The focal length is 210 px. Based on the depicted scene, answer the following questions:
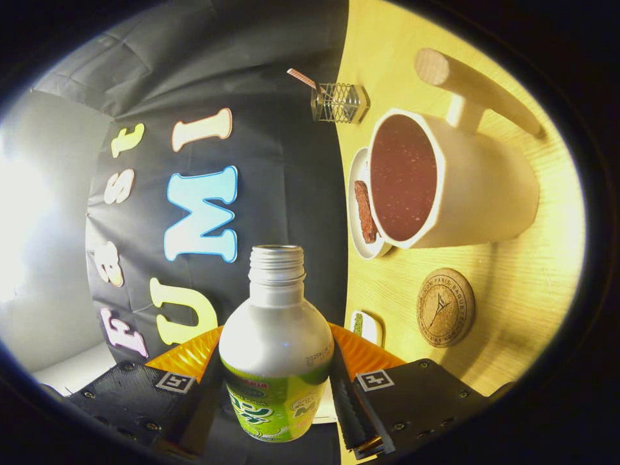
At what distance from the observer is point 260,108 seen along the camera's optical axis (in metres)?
0.621

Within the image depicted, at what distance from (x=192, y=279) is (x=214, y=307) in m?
0.127

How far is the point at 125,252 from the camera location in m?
0.601

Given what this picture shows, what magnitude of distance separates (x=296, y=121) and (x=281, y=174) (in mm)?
228

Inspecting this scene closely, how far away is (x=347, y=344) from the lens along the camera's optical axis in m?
0.105

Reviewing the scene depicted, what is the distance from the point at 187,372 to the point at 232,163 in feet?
2.158

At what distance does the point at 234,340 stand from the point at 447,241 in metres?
0.112

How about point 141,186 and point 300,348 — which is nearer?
point 300,348

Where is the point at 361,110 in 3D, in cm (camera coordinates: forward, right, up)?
(31.0, 10.2, 24.8)

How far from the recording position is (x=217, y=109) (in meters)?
0.633

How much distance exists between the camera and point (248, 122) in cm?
61.7

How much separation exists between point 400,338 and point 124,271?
36.77 inches

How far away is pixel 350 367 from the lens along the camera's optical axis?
0.266 feet

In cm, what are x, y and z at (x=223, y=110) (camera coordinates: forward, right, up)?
(62.9, -30.5, 54.3)

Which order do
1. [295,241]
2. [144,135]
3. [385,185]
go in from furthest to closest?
[144,135], [295,241], [385,185]

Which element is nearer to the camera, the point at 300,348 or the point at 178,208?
the point at 300,348

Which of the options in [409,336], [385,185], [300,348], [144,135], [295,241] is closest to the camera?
[300,348]

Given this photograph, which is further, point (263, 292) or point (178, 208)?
point (178, 208)

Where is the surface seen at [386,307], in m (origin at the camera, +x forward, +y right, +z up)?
(0.272, 0.113, -0.120)

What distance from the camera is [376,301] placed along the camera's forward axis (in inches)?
12.08

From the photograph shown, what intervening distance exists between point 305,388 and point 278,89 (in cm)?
90.5

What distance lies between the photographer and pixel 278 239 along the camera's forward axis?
0.578 meters

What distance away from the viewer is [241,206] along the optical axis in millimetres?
589
